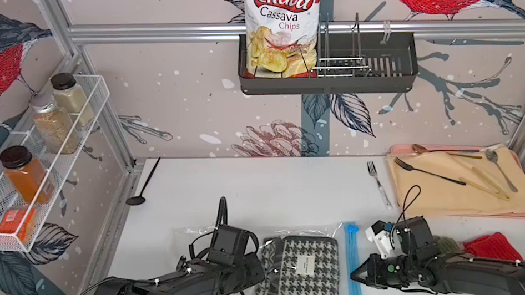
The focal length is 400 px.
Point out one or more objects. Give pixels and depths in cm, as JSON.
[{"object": "yellow spice jar black lid", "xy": [67, 94], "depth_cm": 81.9}, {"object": "orange spice jar black lid", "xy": [28, 178], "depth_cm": 68.0}, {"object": "small orange box", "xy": [15, 221], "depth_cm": 68.4}, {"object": "silver spoon on placemat", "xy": [491, 154], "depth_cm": 122.9}, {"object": "copper spoon on placemat", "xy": [418, 149], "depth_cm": 124.1}, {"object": "tan spice jar", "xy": [55, 126], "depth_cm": 76.1}]
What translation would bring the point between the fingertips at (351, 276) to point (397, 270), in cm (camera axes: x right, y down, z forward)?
8.0, -3.7, -11.2
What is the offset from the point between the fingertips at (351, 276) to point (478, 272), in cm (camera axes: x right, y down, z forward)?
15.1, -7.5, -32.5
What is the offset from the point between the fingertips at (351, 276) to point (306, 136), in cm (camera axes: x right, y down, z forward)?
-10.2, -36.9, 30.2
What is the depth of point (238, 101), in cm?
115.1
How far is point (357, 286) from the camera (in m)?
0.925
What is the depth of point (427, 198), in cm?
113.7
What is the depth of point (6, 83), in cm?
79.4
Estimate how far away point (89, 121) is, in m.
0.887
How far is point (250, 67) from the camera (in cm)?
90.9
